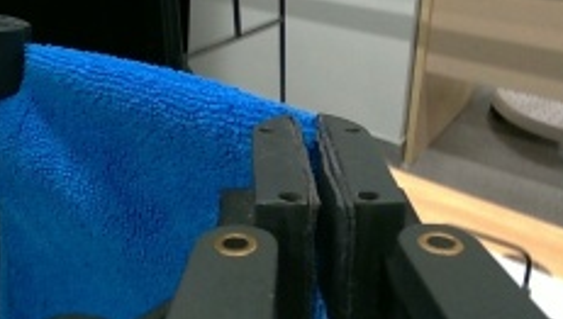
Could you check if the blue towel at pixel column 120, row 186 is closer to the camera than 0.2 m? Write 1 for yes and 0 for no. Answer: 1
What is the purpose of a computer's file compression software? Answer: It reduces the size of files so that they occupy less storage space and can be transferred more quickly.
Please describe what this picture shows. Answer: The picture shows a dark robotic gripper with its two fingers close together in front of a textured blue cloth, with a light wooden surface, pale panels and a grey floor in the background.
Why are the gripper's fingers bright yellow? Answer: The gripper's fingers are not bright yellow; they are black or dark grey.
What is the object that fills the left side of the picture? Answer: A blue towel
